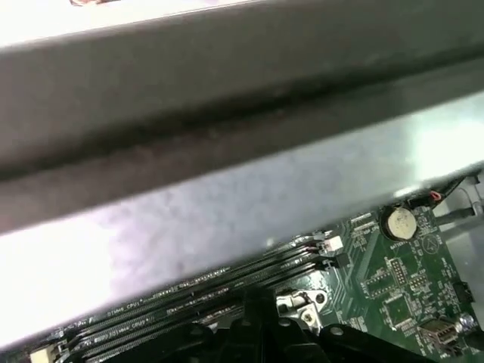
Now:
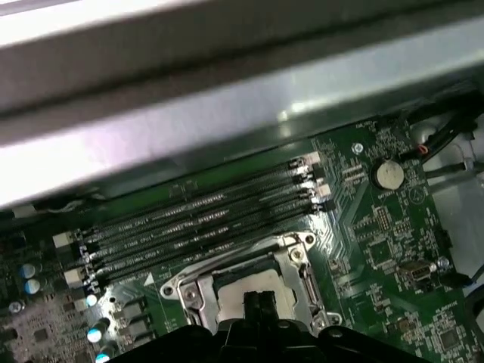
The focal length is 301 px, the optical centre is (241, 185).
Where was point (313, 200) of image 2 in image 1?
[323, 254]
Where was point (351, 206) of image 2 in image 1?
[363, 259]
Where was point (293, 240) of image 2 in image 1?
[303, 300]
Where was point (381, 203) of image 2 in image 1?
[394, 255]
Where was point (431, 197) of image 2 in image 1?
[445, 246]
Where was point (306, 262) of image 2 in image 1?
[318, 325]
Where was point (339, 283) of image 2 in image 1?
hidden
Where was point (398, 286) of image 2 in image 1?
[421, 350]
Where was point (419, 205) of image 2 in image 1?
[434, 255]
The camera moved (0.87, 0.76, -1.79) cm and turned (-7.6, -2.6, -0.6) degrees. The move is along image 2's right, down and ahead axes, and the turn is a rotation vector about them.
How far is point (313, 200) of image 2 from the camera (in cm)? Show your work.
Same point in image 1: (323, 254)
Lens distortion: small
Corrected for the turn = (323, 254) rotated by (7.6, 2.6, 0.6) degrees = (335, 215)
Parallax in x = 335 - 313 = 22 px
Pixels from centre = 335 - 241 = 94 px
Depth = (focal length · move right - pixels from centre · move ahead) / parallax = (301 · 0.87 - 94 · (-1.79)) / 22 = (261.87 - (-168.26)) / 22 = 430.13 / 22 = 19.6 cm
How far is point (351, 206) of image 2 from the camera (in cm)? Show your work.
Same point in image 1: (363, 259)
Lens distortion: small
Corrected for the turn = (363, 259) rotated by (7.6, 2.6, 0.6) degrees = (376, 220)
Parallax in x = 376 - 351 = 25 px
Pixels from centre = 376 - 241 = 135 px
Depth = (focal length · move right - pixels from centre · move ahead) / parallax = (301 · 0.87 - 135 · (-1.79)) / 25 = (261.87 - (-241.65)) / 25 = 503.52 / 25 = 20.1 cm
